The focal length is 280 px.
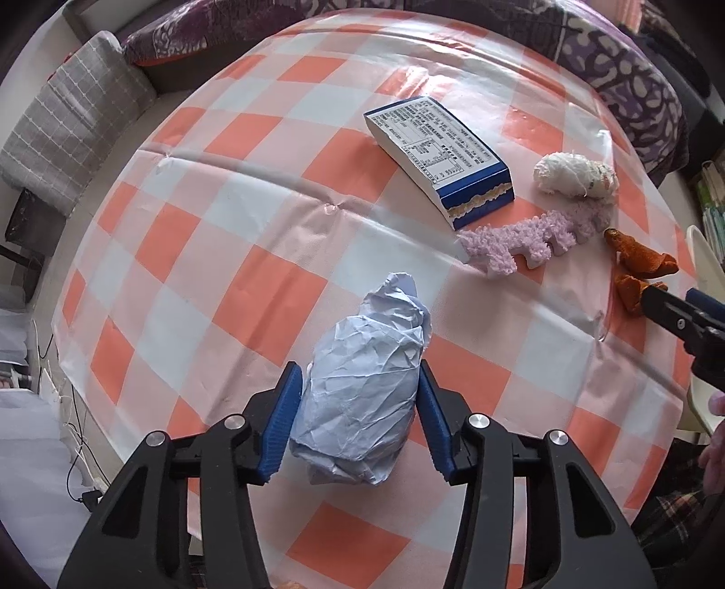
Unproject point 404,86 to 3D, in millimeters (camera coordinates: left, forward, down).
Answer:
(-43, 193, -191)

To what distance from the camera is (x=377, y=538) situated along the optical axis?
115 mm

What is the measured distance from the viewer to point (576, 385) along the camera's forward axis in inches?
4.88

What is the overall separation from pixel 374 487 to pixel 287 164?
0.213 metres

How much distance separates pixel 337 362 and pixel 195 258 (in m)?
0.137

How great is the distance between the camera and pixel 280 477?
130mm

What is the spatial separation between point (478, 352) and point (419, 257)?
6.2 centimetres

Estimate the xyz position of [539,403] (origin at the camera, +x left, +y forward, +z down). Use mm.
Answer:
(-103, 125, 58)

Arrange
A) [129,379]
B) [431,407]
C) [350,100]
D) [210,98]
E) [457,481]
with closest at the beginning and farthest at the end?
[457,481]
[431,407]
[129,379]
[350,100]
[210,98]

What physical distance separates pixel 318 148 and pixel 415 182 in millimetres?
76

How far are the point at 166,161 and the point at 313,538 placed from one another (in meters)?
0.332

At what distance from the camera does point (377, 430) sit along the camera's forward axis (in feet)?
0.302

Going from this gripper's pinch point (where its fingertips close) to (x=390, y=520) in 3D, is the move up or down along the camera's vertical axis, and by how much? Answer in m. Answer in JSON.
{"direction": "down", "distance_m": 0.087}

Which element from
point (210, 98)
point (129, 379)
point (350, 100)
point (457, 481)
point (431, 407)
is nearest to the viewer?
point (457, 481)

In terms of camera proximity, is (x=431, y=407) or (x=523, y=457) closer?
(x=523, y=457)

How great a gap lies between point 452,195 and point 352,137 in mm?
92

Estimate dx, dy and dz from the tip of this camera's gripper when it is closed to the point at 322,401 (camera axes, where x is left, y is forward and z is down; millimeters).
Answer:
(12, -37, 1)

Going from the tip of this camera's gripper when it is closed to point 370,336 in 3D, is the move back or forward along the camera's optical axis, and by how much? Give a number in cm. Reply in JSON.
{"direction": "back", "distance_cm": 3.0}

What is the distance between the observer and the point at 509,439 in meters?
0.065

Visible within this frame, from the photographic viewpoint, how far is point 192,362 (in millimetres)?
151

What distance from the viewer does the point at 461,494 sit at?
118 mm

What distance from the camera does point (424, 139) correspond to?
154mm

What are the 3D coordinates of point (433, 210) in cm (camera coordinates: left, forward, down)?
(-4.6, 16.0, -5.4)

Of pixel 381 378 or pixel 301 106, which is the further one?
pixel 301 106

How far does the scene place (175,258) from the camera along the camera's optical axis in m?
0.172

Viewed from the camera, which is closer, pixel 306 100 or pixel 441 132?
pixel 441 132

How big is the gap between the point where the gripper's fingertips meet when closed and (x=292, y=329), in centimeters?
4.5
